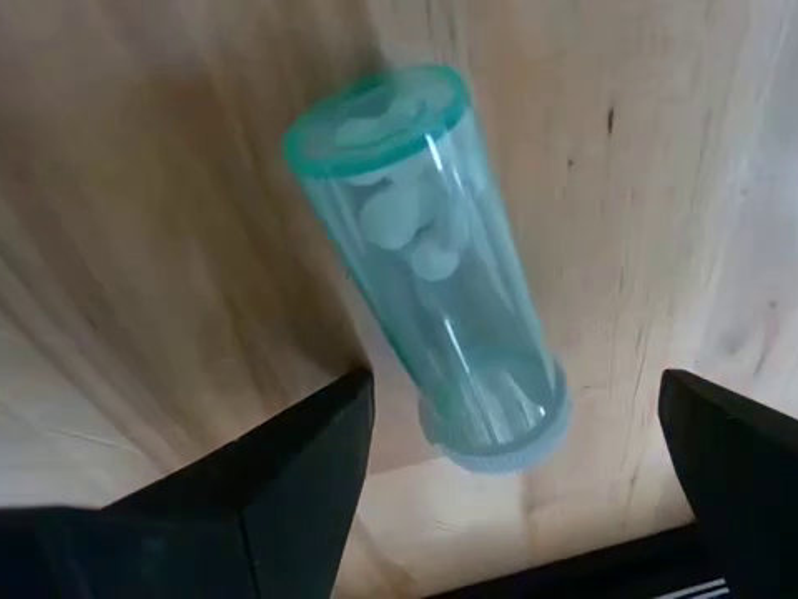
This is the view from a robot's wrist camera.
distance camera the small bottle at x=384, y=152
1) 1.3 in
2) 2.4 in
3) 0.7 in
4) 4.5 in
2
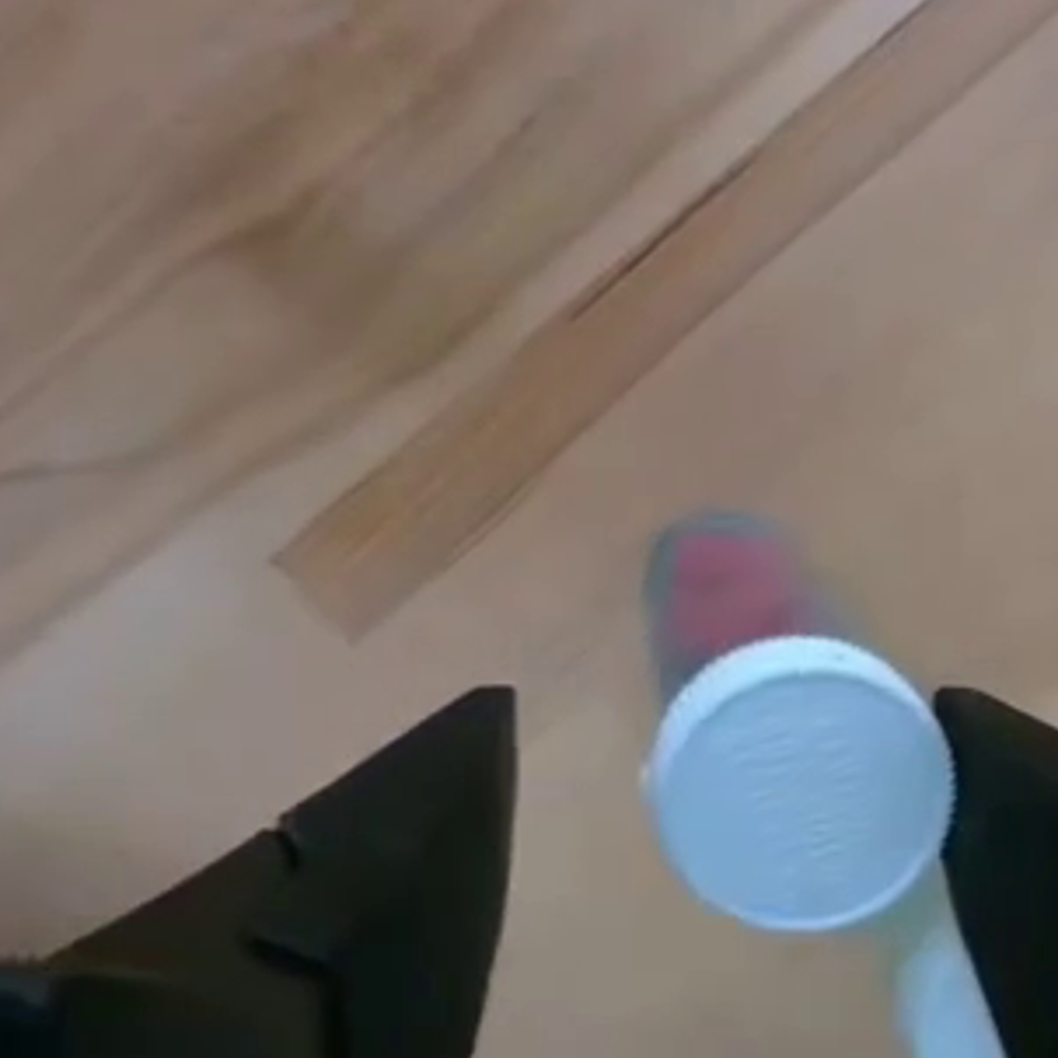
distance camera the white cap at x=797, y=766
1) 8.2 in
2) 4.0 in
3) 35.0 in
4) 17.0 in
2
